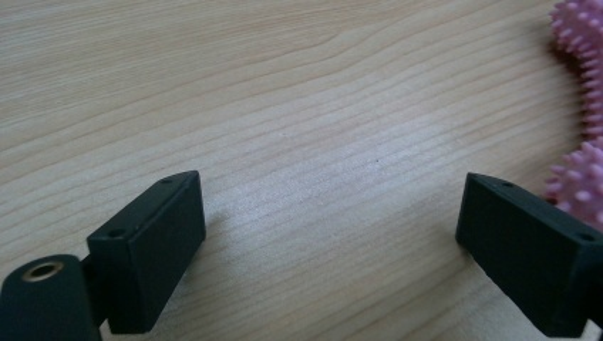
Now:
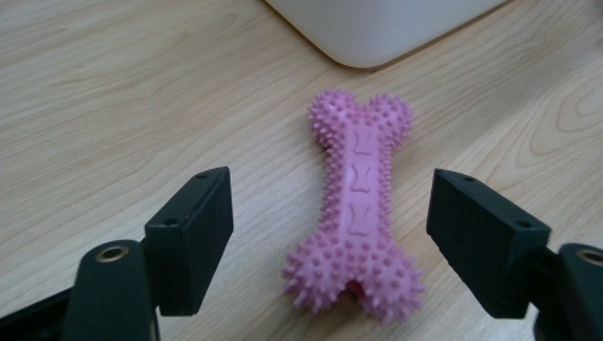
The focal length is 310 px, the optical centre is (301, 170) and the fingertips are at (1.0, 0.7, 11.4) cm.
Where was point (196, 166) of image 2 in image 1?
[391, 53]
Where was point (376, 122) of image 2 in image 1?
out of view
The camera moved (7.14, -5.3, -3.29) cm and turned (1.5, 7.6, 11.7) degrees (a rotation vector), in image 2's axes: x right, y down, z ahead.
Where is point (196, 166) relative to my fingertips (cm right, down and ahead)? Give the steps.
In image 1: (391, 53)
Lens distortion: small
Corrected for the turn = (391, 53) rotated by (-1.5, -7.6, -11.7) degrees = (324, 54)
Disparity in x = 324 - 196 = 128 px
Pixels from centre = 324 - 301 = 23 px
Depth = (focal length × move right - pixels from centre × move ahead) / disparity = (310 × 7.14 - 23 × (-3.29)) / 128 = (2213.4 - (-75.67)) / 128 = 2289.07 / 128 = 17.9 cm
Right of the camera = (x - centre x) × depth / focal length = (196 - 301) × 17.9 / 310 = -6.1 cm
Down from the camera = (y - centre y) × depth / focal length = (166 - 170) × 17.9 / 310 = -0.2 cm
Offset = (right, down, depth) - fingertips = (-6.1, -0.2, 17.9) - (1.0, 0.7, 11.4) = (-7.1, -0.9, 6.5) cm
Between the fingers? no
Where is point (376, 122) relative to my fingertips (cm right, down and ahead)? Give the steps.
In image 1: out of view, so can't triangulate
Depth by eye ≈ 16.1 cm
Right of the camera = (x - centre x) × depth / focal length = (376 - 301) × 16.1 / 310 = 3.9 cm
Down from the camera = (y - centre y) × depth / focal length = (122 - 170) × 16.1 / 310 = -2.5 cm
Offset = (right, down, depth) - fingertips = (3.9, -2.5, 16.1) - (1.0, 0.7, 11.4) = (2.9, -3.2, 4.7) cm
Between the fingers? no
